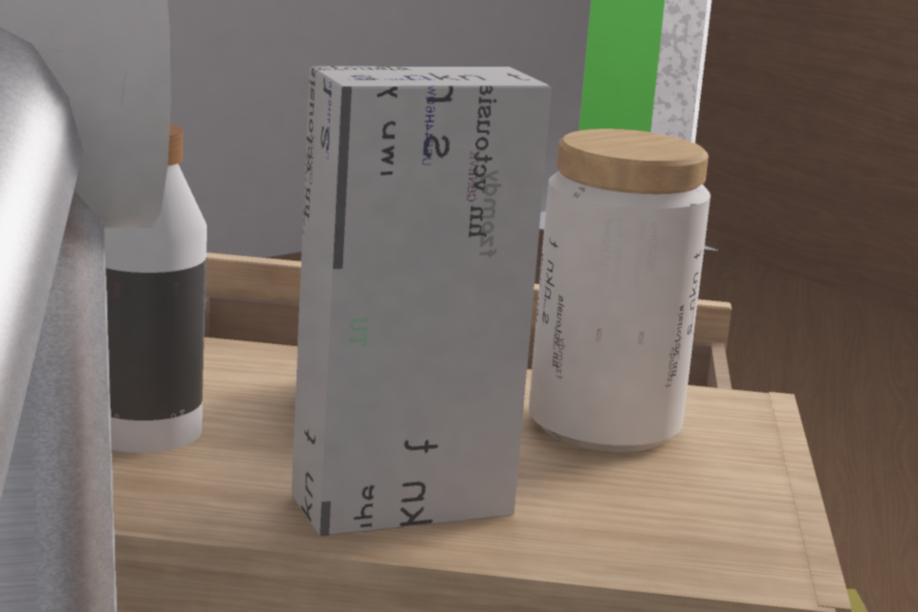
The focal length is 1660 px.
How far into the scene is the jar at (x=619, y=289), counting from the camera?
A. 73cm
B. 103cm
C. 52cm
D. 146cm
A
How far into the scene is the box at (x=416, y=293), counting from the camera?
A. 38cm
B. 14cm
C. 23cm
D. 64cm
D
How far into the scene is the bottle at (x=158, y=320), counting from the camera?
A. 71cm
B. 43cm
A
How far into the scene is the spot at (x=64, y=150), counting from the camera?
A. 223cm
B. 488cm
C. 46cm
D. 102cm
C
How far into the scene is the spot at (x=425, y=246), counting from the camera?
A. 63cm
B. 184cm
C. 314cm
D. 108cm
A
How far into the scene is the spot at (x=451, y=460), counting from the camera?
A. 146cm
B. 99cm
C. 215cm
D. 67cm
D
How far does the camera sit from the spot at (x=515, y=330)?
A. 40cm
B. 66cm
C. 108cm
B
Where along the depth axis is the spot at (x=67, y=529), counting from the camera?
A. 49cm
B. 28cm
A
